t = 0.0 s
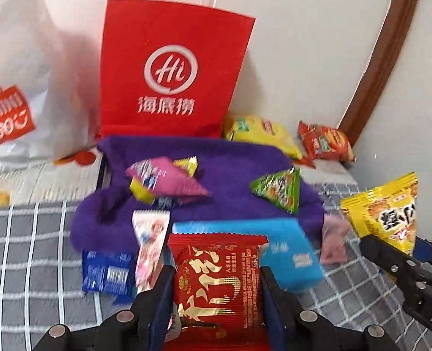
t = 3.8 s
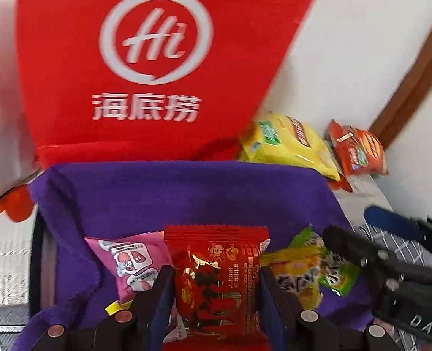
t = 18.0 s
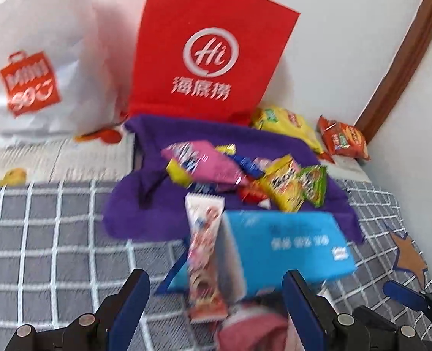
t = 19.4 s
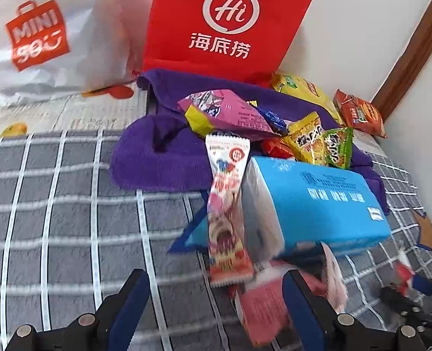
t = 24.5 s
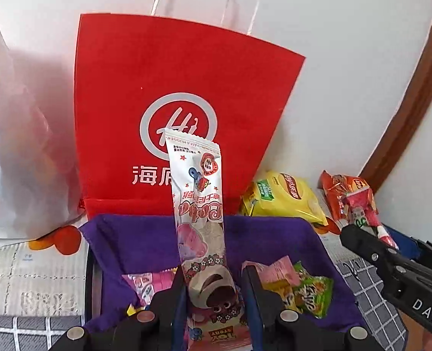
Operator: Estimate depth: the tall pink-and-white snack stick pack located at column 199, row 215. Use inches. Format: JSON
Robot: {"value_in": 4.3}
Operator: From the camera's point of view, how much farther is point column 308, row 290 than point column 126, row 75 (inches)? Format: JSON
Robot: {"value_in": 2.1}
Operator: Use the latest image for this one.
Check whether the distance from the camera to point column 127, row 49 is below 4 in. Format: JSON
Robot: {"value": false}
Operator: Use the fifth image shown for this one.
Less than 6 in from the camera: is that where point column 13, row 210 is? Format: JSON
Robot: {"value": false}
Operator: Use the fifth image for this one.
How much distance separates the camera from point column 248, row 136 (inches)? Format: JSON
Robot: {"value_in": 10.8}
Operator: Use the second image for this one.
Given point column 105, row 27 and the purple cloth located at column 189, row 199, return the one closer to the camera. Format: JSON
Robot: {"value": "point column 105, row 27"}
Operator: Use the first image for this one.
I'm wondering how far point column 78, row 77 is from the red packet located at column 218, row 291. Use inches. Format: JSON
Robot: {"value_in": 16.3}
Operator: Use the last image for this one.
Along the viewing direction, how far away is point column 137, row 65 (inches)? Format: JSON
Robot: {"value_in": 7.6}
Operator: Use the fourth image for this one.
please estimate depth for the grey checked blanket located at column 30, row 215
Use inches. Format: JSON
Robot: {"value_in": 6.1}
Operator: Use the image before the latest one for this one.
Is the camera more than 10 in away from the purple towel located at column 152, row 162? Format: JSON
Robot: {"value": false}
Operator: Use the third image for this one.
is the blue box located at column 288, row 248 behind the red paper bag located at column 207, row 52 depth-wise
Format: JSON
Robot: {"value": false}
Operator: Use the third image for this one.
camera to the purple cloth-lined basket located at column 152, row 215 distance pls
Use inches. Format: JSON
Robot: {"value_in": 8.8}
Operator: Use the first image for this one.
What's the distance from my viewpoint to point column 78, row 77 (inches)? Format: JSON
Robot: {"value_in": 13.3}
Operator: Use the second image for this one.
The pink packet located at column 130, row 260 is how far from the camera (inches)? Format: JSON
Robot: {"value_in": 5.3}
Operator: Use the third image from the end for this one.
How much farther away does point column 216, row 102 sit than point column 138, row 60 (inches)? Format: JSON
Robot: {"value_in": 3.3}
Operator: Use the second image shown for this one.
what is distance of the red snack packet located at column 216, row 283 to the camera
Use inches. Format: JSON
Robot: {"value_in": 3.9}
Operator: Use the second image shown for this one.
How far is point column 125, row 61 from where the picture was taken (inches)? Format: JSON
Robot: {"value_in": 6.3}
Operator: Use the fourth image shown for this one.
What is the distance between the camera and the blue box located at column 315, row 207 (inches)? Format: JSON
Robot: {"value_in": 6.8}
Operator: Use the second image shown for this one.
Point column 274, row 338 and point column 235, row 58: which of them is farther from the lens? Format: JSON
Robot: {"value": "point column 235, row 58"}
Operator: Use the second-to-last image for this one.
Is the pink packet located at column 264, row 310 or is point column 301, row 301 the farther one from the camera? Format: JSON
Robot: {"value": "pink packet located at column 264, row 310"}
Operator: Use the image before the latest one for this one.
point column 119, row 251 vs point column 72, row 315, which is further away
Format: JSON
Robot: {"value": "point column 119, row 251"}
